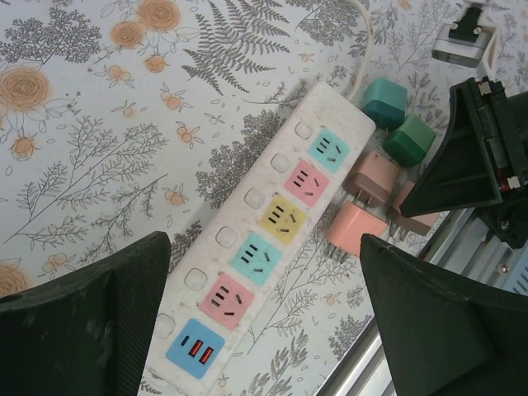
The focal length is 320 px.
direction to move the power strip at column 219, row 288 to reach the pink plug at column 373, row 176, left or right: right
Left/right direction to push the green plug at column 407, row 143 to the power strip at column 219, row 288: left.
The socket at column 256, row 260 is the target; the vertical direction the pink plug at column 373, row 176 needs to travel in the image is down.
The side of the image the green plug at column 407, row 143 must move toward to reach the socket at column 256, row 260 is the left.
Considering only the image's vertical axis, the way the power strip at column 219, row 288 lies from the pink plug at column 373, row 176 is down.
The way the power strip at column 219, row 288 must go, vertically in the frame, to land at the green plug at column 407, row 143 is up.
